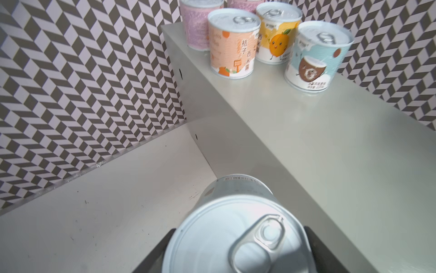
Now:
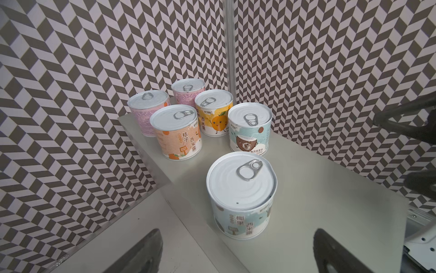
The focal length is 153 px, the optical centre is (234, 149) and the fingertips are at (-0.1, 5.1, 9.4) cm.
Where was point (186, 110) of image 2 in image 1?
[247, 16]
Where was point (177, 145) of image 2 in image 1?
[233, 56]
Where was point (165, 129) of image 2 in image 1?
[226, 29]
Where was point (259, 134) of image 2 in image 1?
[332, 60]
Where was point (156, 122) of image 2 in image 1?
[214, 22]
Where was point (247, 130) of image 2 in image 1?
[321, 49]
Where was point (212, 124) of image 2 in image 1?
[270, 45]
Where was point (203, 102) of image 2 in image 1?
[266, 13]
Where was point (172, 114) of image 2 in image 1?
[231, 17]
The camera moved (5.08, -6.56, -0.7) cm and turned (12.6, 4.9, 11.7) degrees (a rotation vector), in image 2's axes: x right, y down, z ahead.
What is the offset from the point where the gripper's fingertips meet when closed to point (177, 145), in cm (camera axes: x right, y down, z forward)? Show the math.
In image 1: (233, 56)
Lens distortion: small, but non-square pixels can throw off triangulation
Estimated depth ≈ 24.9 cm
Right of the camera = (x - centre x) × depth / focal length = (177 - 234) × 24.9 / 153 = -9.3 cm
Down from the camera = (y - centre y) × depth / focal length = (145 - 149) × 24.9 / 153 = -0.7 cm
From the fingertips = (right, down, depth) - fingertips = (-9.3, -0.7, 24.9) - (-0.1, 5.1, 9.4) = (-9.2, -5.8, 15.5) cm
Between the fingers? no
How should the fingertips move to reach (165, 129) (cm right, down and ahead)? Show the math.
In image 1: (226, 29)
Lens distortion: small, but non-square pixels can throw off triangulation
Estimated depth ≈ 22.9 cm
Right of the camera ≈ -10.5 cm
Down from the camera ≈ -2.8 cm
From the fingertips = (right, down, depth) - fingertips = (-10.5, -2.8, 22.9) - (-0.1, 5.1, 9.4) = (-10.4, -7.9, 13.5) cm
Between the fingers? no
